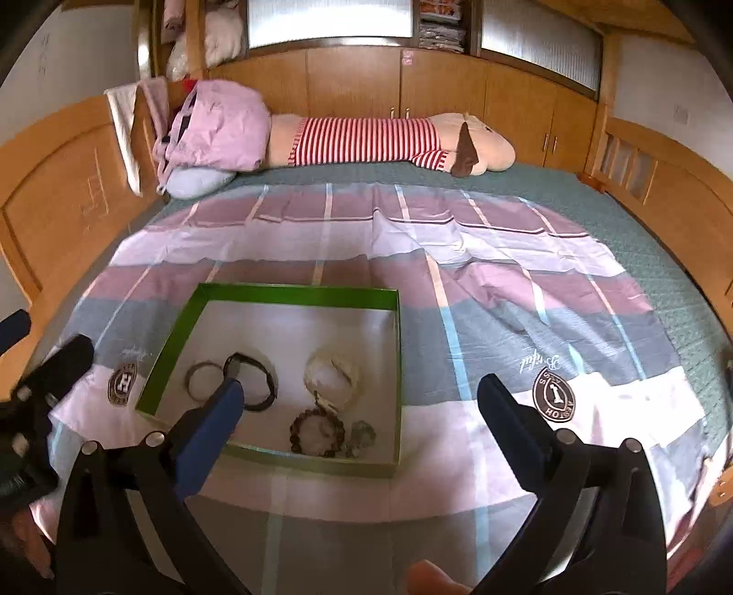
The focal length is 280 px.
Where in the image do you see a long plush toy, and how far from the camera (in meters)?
[390,140], 0.871 meters

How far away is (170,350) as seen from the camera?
0.286 meters

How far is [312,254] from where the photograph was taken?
20.44 inches

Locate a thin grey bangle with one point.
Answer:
(202, 376)

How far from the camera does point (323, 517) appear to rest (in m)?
0.214

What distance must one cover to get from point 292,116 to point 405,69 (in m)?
0.502

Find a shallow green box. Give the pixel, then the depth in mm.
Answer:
(293, 291), 350 mm

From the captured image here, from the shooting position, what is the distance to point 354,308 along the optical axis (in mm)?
362

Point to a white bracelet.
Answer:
[332, 373]

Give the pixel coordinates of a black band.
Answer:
(264,371)

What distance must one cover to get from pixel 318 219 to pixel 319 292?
1.055 ft

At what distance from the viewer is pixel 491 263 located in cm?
46.6

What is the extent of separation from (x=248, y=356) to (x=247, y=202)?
51.2cm

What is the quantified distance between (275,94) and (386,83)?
0.470 meters

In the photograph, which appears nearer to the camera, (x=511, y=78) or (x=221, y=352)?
(x=221, y=352)

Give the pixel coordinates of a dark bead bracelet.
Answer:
(317,431)

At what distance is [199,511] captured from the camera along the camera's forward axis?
0.200 m

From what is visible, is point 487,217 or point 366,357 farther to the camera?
point 487,217

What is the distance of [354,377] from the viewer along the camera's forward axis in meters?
0.296

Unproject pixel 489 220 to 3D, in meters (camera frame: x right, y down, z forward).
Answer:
(0.313, -0.192, 0.623)

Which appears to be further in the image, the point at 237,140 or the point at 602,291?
the point at 237,140

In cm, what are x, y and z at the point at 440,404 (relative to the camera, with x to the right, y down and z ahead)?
(9.1, 12.3, 30.5)

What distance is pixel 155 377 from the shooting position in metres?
0.252
